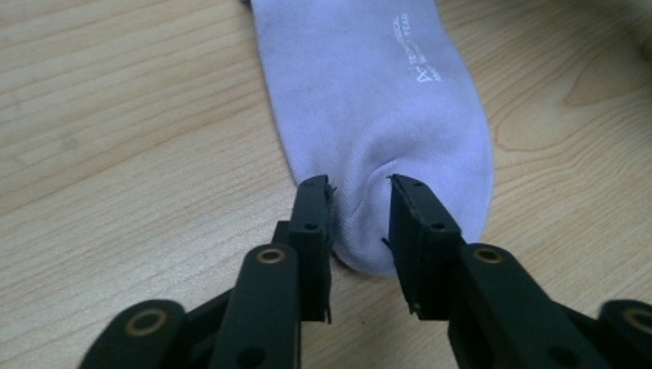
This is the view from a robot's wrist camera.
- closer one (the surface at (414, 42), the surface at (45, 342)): the surface at (45, 342)
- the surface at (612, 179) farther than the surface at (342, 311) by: 2.8 cm
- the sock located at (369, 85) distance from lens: 10.9 cm
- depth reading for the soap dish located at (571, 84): not in this picture
